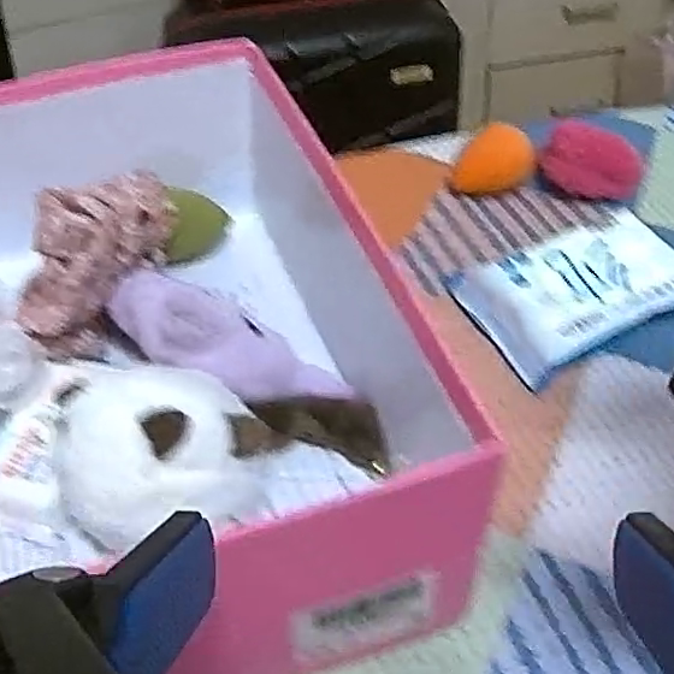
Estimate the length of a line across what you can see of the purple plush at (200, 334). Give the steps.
True size ≈ 11.4 cm
Endpoints: (111, 297), (350, 397)
Apparent size = √((350 - 111)² + (397 - 297)²) = 259 px
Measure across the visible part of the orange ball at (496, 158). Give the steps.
True size ≈ 4.5 cm
Endpoints: (459, 158), (534, 158)
Apparent size = 534 - 459 = 75 px
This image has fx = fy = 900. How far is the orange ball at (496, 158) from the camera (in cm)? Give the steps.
Distance from the camera = focal length · true size / apparent size = 900 · 4.5 / 75 = 54.0 cm
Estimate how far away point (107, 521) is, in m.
0.301
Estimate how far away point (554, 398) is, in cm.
41.6
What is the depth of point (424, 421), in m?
0.313
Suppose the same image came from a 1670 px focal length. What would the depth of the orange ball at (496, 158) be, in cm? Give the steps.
Distance from the camera = focal length · true size / apparent size = 1670 · 4.5 / 75 = 100.2 cm
